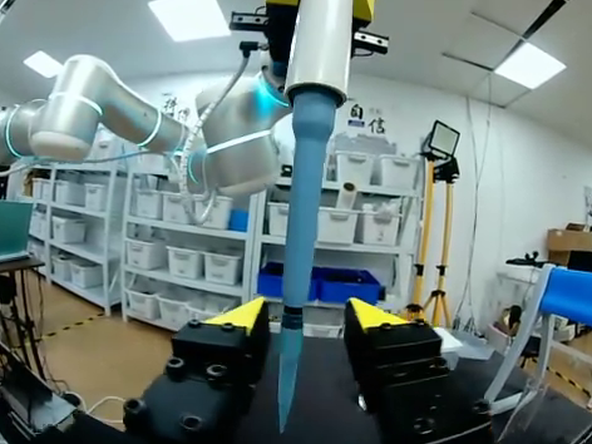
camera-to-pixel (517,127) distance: 7.2 feet.
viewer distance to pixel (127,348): 5.0 feet.
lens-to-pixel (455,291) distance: 7.2 feet.
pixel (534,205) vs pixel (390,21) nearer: Pixel (390,21).
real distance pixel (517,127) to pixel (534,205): 3.2 feet.
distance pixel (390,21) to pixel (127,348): 10.4 feet.
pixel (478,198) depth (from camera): 7.3 feet.
